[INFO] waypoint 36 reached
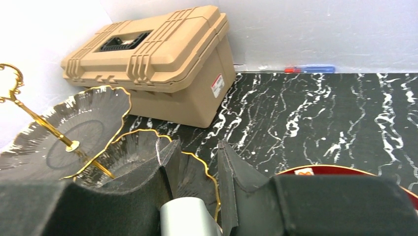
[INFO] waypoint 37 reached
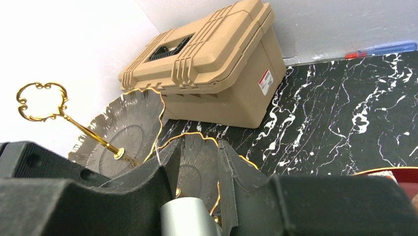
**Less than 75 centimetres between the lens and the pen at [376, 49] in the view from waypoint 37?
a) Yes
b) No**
a)

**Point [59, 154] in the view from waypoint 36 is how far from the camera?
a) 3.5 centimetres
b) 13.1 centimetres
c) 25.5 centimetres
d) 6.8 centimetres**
c)

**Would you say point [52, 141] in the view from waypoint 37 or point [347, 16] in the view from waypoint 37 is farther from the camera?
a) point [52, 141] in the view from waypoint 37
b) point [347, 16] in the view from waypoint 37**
a)

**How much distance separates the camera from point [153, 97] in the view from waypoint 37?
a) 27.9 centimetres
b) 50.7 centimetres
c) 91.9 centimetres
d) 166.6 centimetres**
a)

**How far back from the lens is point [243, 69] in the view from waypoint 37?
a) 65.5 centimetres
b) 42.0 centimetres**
b)

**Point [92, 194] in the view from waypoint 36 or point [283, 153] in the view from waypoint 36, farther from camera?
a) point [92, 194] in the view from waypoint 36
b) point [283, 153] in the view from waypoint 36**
b)

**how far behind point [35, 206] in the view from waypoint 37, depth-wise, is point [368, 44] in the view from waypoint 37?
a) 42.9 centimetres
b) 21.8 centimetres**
a)

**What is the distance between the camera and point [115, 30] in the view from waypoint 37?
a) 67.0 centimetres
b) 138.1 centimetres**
a)

